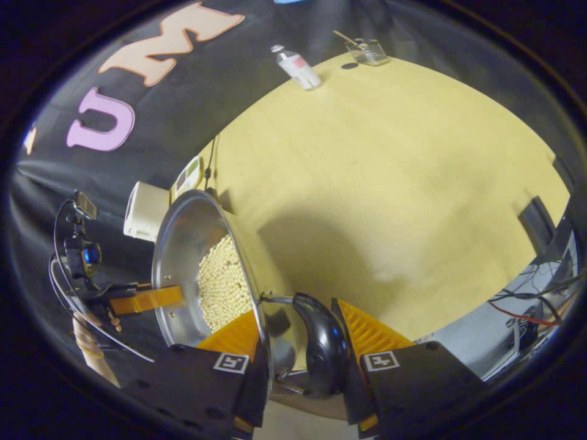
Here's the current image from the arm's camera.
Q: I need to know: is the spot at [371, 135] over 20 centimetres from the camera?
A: Yes
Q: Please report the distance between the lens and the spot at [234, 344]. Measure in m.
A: Approximately 0.083 metres.
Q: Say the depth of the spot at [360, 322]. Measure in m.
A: Depth: 0.103 metres.
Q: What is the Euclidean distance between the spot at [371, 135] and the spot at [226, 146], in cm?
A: Roughly 44.9 centimetres in a straight line.
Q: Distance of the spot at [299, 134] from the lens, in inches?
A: It's roughly 15.5 inches from the lens.
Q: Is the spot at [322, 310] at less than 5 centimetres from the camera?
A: No
